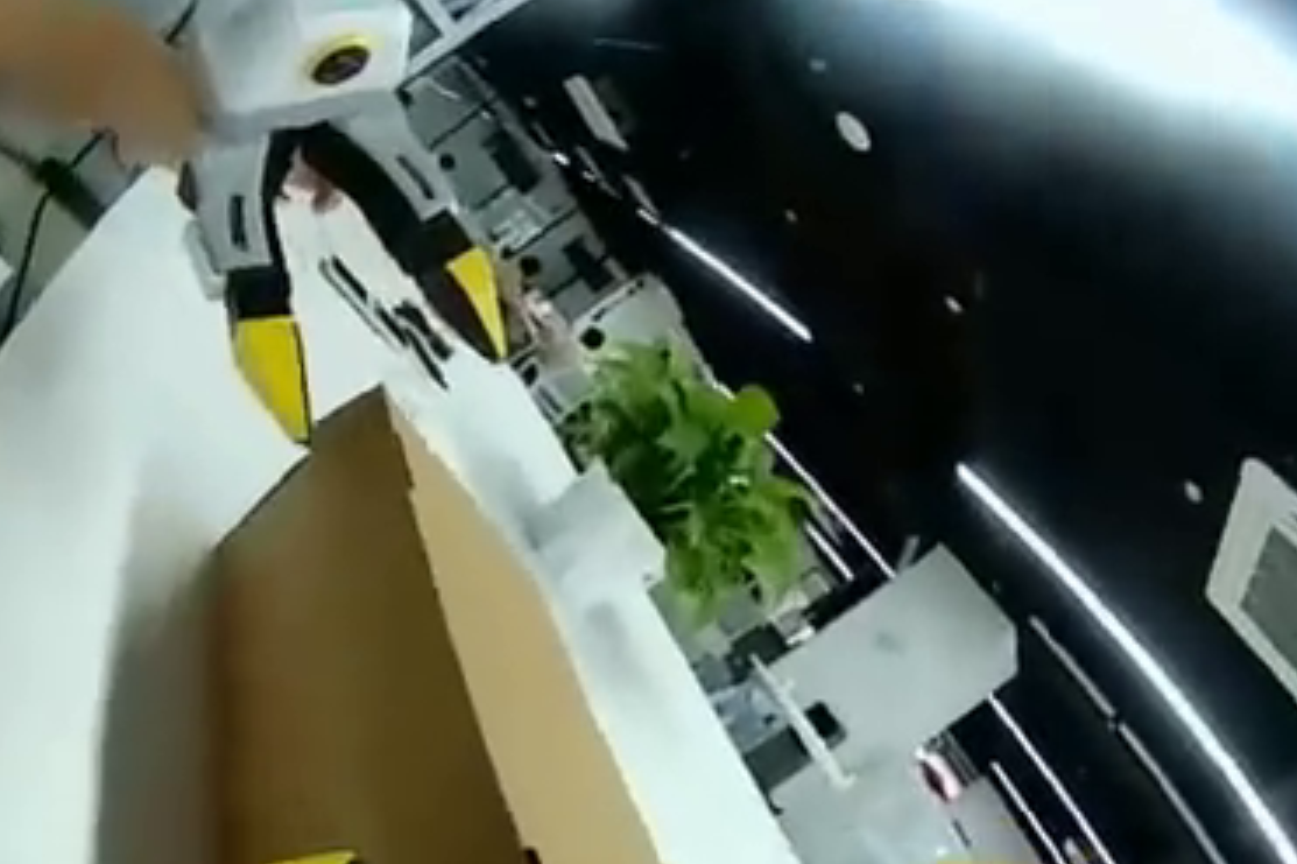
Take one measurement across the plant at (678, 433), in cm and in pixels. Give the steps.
Real span ≈ 35.9 cm
Opposite edges: (619, 350), (785, 583)
Apparent span = √((785 - 619)² + (583 - 350)²) = 286 px
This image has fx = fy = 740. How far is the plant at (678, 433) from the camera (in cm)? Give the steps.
Distance = focal length · real span / apparent span = 740 · 35.9 / 286 = 92.9 cm
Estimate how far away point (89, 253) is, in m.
0.34
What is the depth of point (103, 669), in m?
0.20
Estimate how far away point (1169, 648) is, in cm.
290.9
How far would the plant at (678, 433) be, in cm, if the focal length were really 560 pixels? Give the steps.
Distance = focal length · real span / apparent span = 560 · 35.9 / 286 = 70.3 cm
